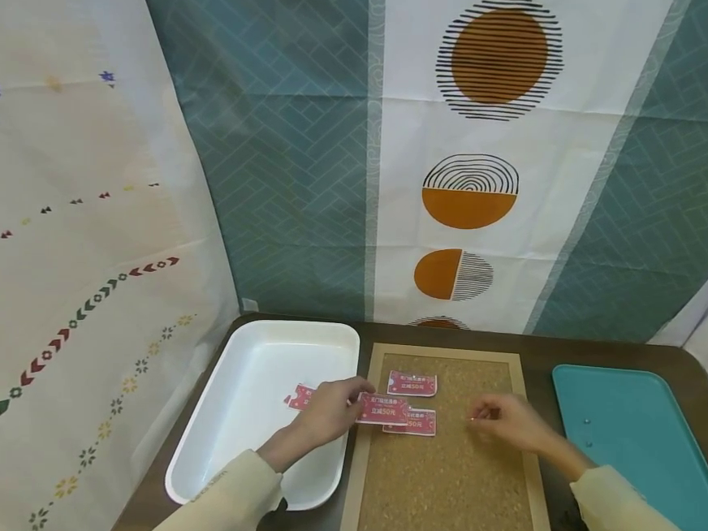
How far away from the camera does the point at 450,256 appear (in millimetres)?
696

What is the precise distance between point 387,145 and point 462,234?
0.697 feet

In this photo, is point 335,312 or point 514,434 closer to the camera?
point 514,434

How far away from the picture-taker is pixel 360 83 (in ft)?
1.705

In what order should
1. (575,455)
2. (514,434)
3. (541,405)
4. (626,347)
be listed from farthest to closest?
(626,347)
(541,405)
(514,434)
(575,455)

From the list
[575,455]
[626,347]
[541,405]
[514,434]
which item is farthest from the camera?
[626,347]

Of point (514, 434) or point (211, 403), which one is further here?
point (211, 403)

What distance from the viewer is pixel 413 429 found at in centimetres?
63.4

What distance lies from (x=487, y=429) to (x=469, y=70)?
1.854 ft

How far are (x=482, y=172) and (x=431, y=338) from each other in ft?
1.446

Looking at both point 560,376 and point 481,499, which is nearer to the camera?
point 481,499

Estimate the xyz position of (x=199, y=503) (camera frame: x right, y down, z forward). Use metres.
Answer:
(-0.161, 0.277, 0.414)

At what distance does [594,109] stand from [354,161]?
341 mm

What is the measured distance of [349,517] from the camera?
551 millimetres

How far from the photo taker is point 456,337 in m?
0.853

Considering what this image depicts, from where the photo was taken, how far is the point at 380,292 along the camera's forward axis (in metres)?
0.781

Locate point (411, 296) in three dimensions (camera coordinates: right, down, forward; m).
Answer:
(0.118, 0.072, 0.776)

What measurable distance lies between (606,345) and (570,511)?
44.0cm

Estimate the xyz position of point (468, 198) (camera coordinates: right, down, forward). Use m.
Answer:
(0.186, -0.122, 0.608)

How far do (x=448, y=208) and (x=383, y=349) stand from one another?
1.120 feet

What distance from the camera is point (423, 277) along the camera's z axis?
2.425 feet

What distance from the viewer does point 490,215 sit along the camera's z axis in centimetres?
62.1

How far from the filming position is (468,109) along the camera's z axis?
0.525 meters
